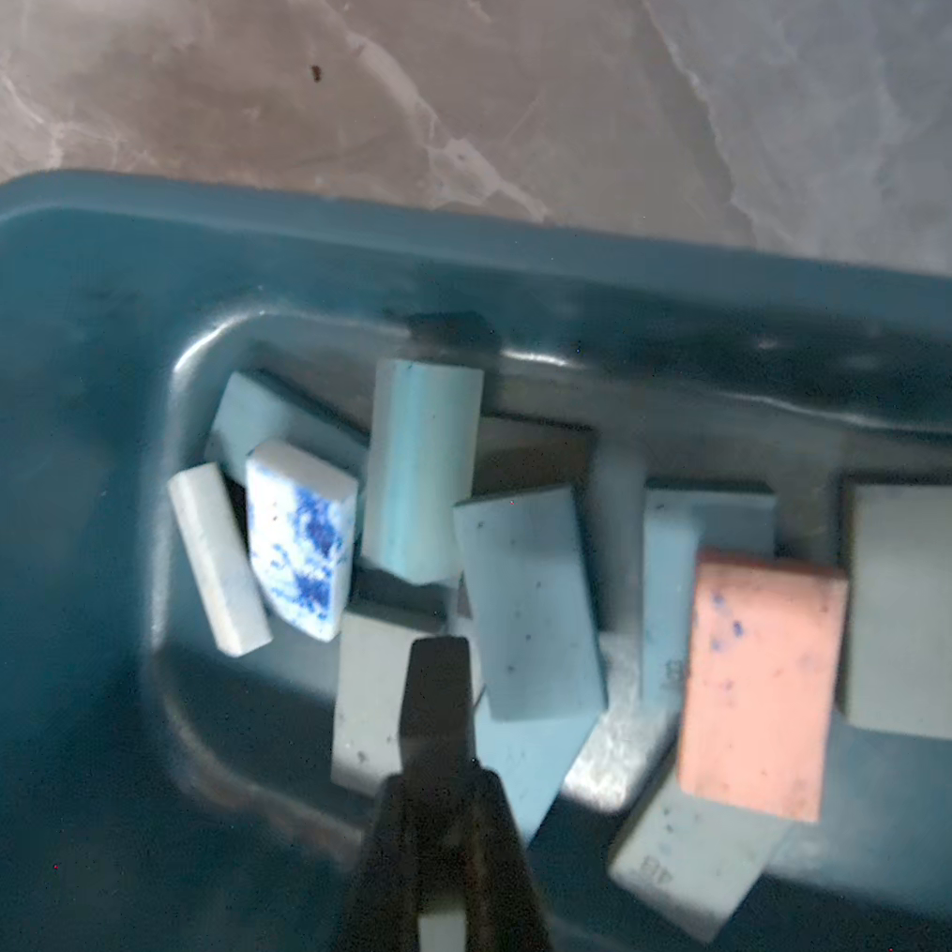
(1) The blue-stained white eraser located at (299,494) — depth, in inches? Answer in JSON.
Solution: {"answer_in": 5.3}
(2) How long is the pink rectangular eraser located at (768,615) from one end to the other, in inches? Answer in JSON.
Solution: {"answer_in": 1.8}
